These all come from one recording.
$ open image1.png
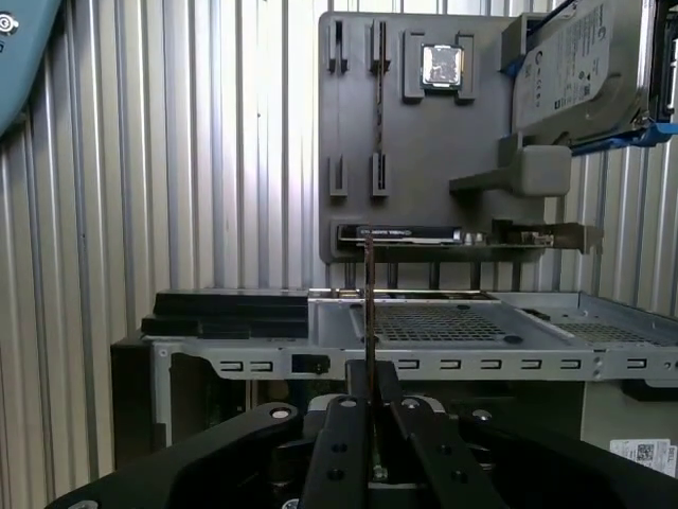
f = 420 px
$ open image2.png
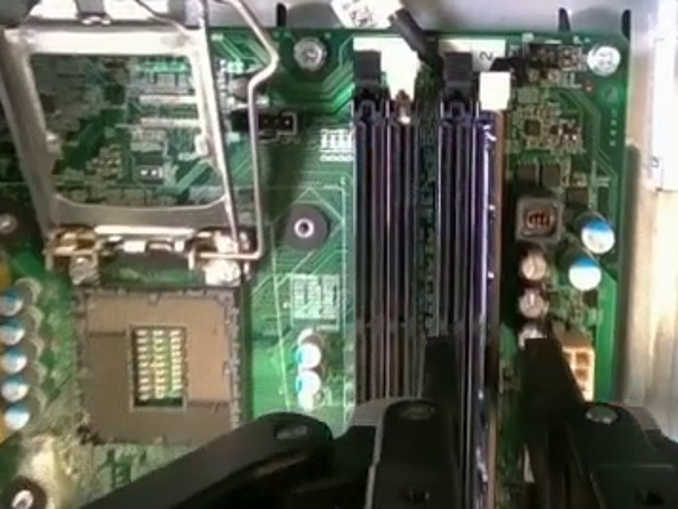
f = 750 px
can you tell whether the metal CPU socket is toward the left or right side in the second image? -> left
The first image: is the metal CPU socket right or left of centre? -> right
